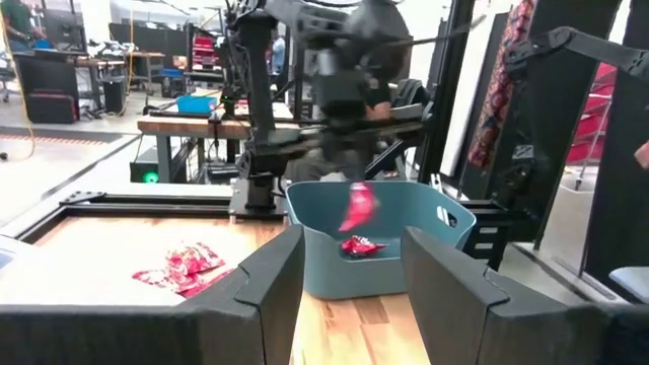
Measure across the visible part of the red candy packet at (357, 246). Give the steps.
Real size ≈ 6.2 cm
Edges: (343, 241), (376, 253)
Size in pixels = √((376 - 343)² + (253 - 241)²) = 35 px
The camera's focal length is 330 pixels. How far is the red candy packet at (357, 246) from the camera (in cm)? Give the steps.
Distance from the camera = focal length × real size / size in pixels = 330 × 6.2 / 35 = 58.5 cm
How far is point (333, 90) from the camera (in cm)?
36.4
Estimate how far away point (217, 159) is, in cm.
291.8
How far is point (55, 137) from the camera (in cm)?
405.6
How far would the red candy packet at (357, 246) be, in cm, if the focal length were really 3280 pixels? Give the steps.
Distance from the camera = focal length × real size / size in pixels = 3280 × 6.2 / 35 = 581.0 cm
